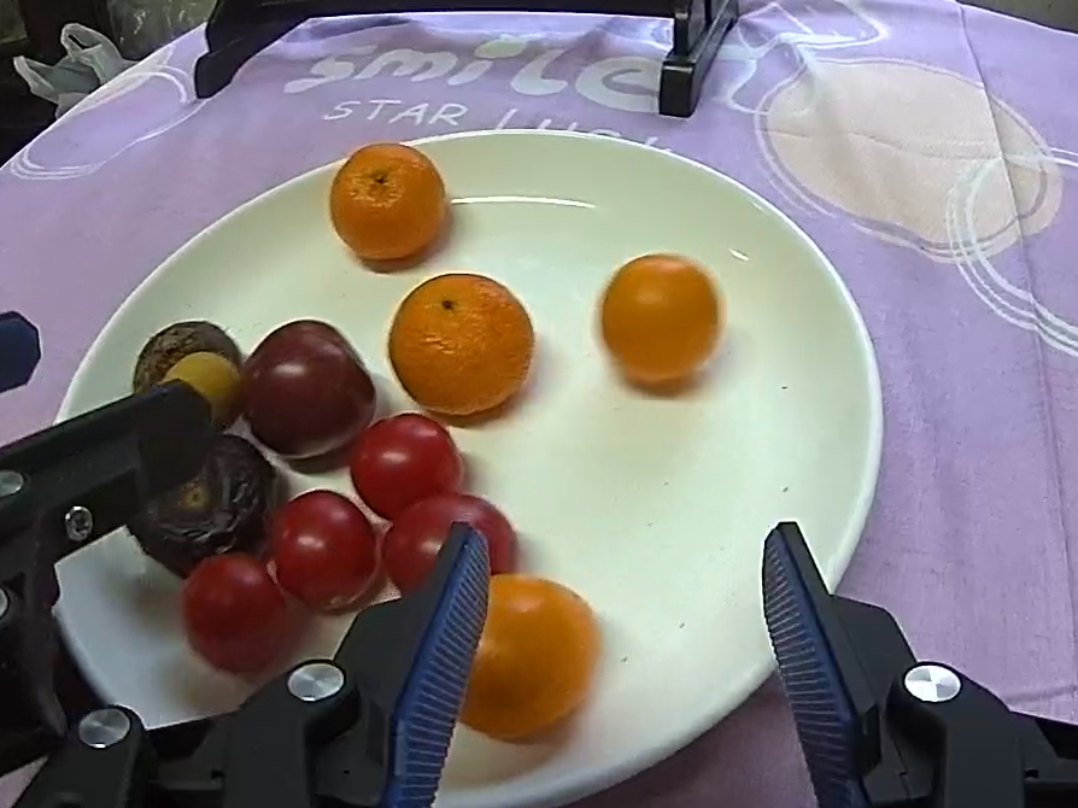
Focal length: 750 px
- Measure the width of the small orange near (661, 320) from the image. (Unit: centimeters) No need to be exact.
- Width-wise, the small orange near (661, 320) comes in at 4 centimeters.
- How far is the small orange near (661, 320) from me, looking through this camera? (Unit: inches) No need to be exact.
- The estimated depth of the small orange near (661, 320) from the camera is 8 inches.
